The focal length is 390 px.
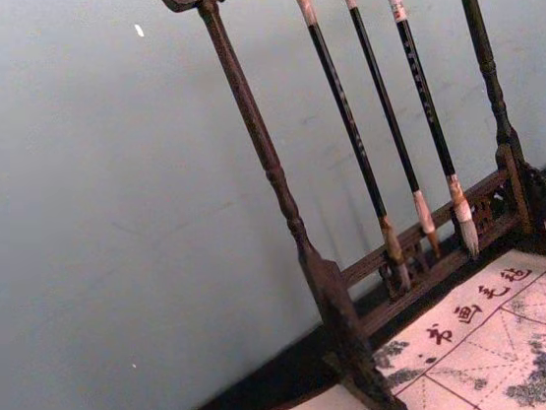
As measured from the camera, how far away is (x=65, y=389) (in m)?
0.371

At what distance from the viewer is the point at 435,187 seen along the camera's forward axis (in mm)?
497

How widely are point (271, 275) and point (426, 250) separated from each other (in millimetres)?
165

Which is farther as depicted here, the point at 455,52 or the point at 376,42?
the point at 455,52

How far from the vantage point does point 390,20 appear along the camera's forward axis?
16.67 inches

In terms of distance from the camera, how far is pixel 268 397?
0.340 meters

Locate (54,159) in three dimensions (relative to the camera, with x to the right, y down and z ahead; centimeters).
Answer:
(-18.9, -3.9, 32.7)

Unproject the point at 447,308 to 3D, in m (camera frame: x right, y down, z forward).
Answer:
(0.131, 0.078, 0.296)

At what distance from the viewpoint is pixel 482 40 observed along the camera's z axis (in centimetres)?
30.2

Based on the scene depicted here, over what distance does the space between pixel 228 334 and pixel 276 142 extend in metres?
0.215

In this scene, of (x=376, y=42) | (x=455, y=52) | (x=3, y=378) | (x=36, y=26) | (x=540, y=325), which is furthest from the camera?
(x=455, y=52)

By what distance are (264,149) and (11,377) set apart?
1.035 ft

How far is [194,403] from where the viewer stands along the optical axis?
16.82 inches

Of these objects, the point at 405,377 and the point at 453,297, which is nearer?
the point at 405,377

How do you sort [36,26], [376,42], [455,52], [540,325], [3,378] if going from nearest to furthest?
[540,325] < [36,26] < [3,378] < [376,42] < [455,52]

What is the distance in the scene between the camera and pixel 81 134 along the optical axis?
1.087 feet

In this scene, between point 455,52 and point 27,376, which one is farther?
point 455,52

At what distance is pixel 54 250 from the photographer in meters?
0.342

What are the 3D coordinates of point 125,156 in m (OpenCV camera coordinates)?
(-0.135, -0.044, 0.349)

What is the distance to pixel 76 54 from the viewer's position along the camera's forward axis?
31.7 cm

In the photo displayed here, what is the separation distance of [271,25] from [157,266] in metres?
0.262

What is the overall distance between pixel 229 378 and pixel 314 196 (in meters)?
0.226

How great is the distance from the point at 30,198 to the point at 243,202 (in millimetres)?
194
